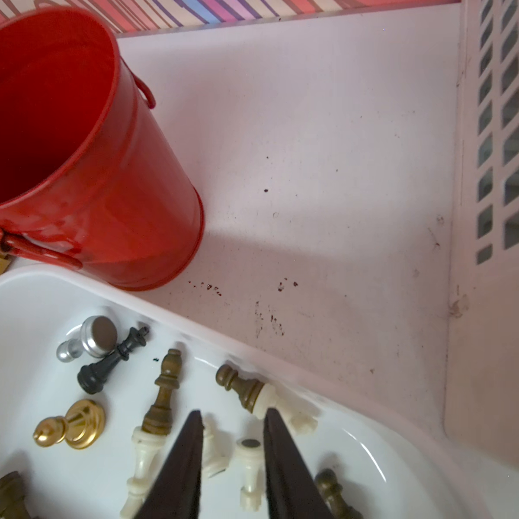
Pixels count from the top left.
the red cup @ (85,189) from fingertips, gripper axes: Left: 61 millimetres; up: 59 millimetres; forward: 53 millimetres
side offset from the gripper to the storage box @ (36,271): Left: 107 millimetres
approach-axis distance from fingertips to the storage box @ (36,271): 72 millimetres
